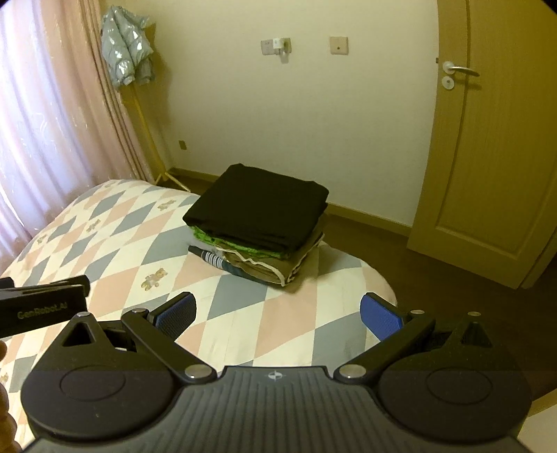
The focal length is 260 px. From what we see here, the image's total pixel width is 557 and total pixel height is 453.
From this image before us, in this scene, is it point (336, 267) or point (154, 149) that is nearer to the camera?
point (336, 267)

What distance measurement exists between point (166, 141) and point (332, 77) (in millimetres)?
1631

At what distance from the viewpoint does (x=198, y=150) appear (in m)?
1.98

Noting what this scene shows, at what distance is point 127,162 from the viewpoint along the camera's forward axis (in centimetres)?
173.7

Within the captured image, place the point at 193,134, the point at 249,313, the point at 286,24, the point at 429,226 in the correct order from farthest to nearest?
the point at 193,134 → the point at 429,226 → the point at 286,24 → the point at 249,313

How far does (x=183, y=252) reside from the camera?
717mm

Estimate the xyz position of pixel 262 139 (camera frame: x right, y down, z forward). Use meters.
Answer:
(-0.097, -0.644, 1.611)

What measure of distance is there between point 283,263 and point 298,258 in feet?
0.15

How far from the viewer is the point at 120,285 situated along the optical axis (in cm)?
62.8

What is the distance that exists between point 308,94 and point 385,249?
0.97 meters

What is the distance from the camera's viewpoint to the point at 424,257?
133.2 centimetres

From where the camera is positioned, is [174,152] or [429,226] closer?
[429,226]

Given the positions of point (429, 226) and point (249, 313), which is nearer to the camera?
point (249, 313)

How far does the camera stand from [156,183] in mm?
2026

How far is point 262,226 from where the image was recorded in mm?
536

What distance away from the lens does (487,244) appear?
1075 mm

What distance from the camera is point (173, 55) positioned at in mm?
1411

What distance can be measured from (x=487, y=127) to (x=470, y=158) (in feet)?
0.59

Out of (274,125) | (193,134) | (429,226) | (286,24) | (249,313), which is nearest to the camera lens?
(249,313)

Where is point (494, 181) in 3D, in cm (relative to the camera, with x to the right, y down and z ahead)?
(102.1, -26.8, 88.4)

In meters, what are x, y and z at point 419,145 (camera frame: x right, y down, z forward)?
(0.717, -0.469, 1.114)

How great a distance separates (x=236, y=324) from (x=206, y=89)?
1.59 metres

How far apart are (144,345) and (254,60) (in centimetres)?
156.1
